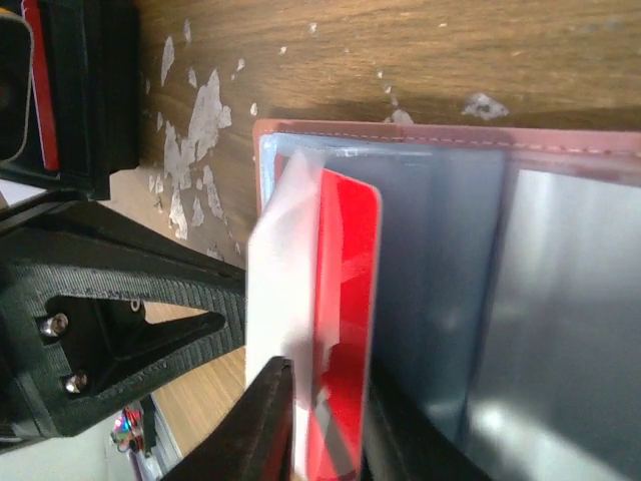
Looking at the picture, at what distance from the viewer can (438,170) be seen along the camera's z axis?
0.074 metres

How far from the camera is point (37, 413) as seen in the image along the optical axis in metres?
0.118

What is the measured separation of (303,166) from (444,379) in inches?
2.05

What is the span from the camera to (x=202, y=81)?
0.545ft

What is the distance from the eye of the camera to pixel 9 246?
0.105 metres

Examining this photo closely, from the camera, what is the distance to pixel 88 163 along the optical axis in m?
0.228

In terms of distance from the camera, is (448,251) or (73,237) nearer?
(448,251)

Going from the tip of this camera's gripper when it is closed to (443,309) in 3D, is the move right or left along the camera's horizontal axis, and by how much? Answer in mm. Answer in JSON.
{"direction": "right", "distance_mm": 23}

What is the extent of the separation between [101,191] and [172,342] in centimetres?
15.2

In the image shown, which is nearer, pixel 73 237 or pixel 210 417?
pixel 73 237

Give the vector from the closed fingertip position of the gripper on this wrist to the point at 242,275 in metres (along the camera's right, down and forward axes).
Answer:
(-0.026, -0.022, 0.032)

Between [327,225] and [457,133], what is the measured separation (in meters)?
0.031

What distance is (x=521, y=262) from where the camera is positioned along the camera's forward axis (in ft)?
0.211

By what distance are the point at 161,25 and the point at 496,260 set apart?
204 millimetres

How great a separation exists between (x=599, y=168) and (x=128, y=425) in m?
0.436

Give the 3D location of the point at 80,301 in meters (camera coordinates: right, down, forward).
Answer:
(-0.076, 0.018, 0.122)

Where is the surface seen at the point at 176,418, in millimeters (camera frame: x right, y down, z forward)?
(-108, 131, 289)

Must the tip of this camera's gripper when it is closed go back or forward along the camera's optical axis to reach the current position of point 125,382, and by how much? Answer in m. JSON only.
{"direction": "forward", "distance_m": 0.027}

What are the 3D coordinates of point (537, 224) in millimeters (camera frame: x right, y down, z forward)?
(34, -3, 62)

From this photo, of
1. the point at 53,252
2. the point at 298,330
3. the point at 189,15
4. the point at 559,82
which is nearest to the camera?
the point at 559,82

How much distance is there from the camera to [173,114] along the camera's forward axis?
7.87 inches

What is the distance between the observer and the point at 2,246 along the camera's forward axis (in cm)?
10.4

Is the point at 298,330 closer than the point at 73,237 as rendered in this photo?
Yes

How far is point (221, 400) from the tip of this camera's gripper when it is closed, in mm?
130

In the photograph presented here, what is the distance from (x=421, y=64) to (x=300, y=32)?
0.148 ft

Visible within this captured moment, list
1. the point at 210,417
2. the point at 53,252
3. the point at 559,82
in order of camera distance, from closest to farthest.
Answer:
the point at 559,82
the point at 53,252
the point at 210,417

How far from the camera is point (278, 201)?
87 millimetres
